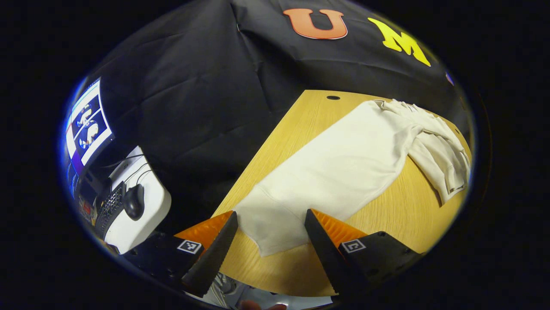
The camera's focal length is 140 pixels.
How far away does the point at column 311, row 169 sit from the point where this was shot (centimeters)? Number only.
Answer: 19
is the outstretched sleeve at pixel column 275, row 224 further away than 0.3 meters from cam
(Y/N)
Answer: N
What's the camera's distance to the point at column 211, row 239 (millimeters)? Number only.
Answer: 81
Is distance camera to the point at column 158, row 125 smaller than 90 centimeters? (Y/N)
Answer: Y
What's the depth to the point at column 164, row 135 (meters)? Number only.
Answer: 0.47
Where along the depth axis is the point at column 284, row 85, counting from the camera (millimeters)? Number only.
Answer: 608
